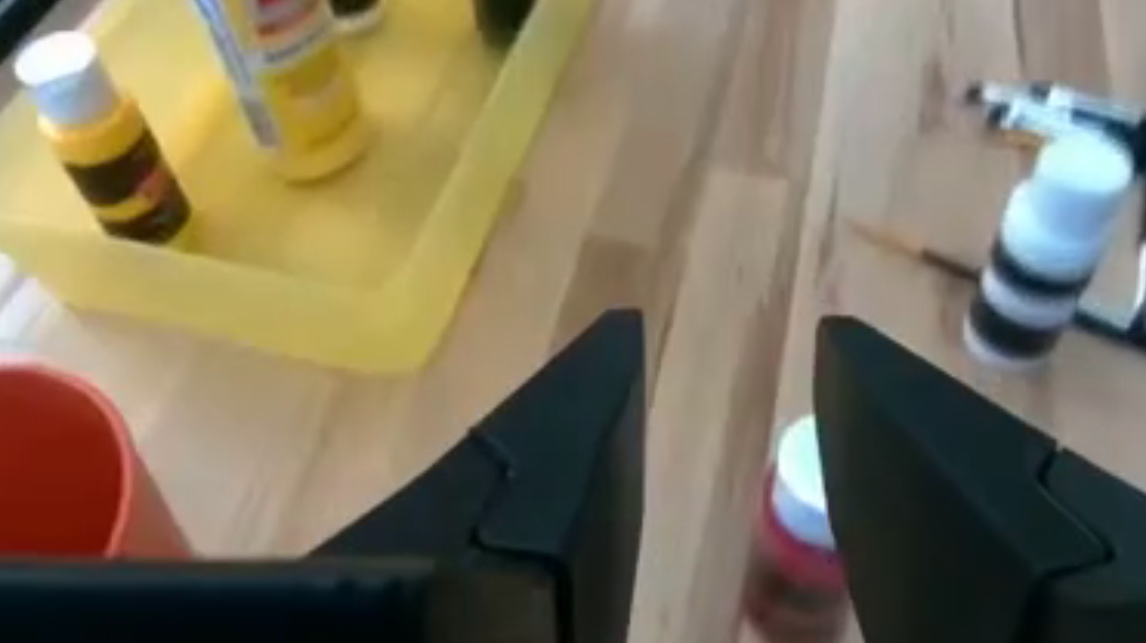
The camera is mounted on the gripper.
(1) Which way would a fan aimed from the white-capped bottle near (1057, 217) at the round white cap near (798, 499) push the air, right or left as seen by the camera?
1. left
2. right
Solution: 1
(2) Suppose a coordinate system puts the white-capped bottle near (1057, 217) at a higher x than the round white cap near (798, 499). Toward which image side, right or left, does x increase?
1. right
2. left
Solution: 1
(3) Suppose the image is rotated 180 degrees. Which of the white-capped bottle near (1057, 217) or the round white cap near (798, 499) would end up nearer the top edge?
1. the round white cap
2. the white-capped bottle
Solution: 1
